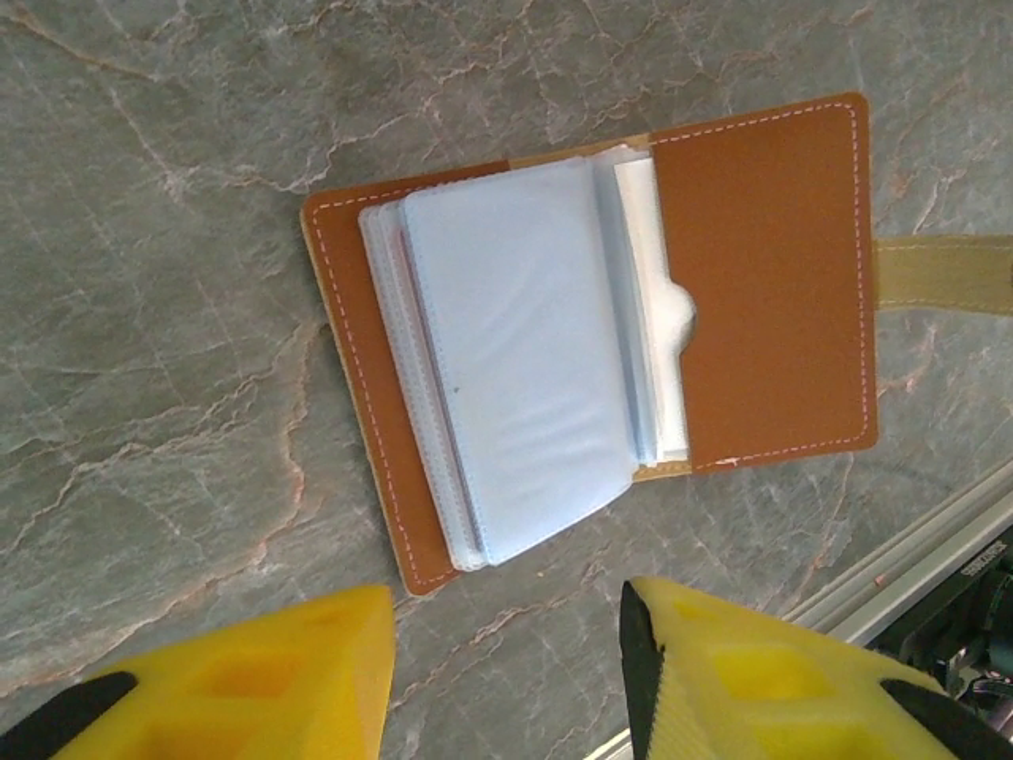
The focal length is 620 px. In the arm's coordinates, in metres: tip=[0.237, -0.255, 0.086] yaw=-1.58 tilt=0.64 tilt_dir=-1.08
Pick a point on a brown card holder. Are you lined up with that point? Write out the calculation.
Brown card holder: at (762, 190)
Where the gripper would land if it went straight down: (344, 482)
Error right in the picture ~ 0.111 m
Error up in the picture ~ 0.073 m
Picture right, in the arm's axes = (cos(yaw), sin(yaw)) = (cos(-1.58), sin(-1.58)) = (-0.009, -1.000)
Picture up, in the arm's axes = (-sin(yaw), cos(yaw)) = (1.000, -0.009)
Move = error right * picture right + error up * picture up = 0.111 * (-0.009, -1.000) + 0.073 * (1.000, -0.009) = (0.072, -0.112) m
New position = tip + move = (0.237, -0.255) + (0.072, -0.112) = (0.309, -0.367) m
Length of the move = sqrt(0.072**2 + (-0.112)**2) = 0.133 m
Lined up (within 0.02 m)? 0.133 >= 0.02, so no
